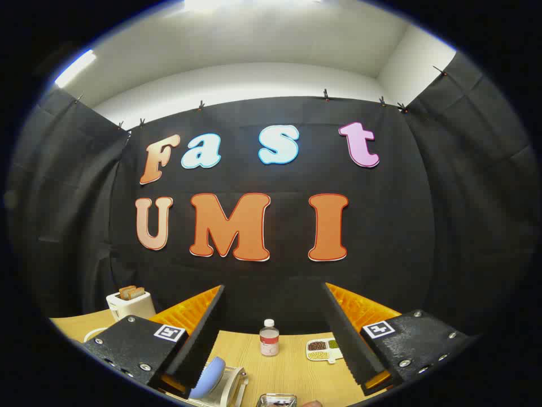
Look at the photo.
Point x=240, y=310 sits 0.652 metres from the camera.
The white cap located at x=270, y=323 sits 0.434 metres from the camera.
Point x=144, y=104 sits 1.045 metres from the camera.
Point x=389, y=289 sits 0.598 metres from the camera.
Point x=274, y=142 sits 0.808 metres from the camera.
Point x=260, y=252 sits 0.700 metres from the camera.
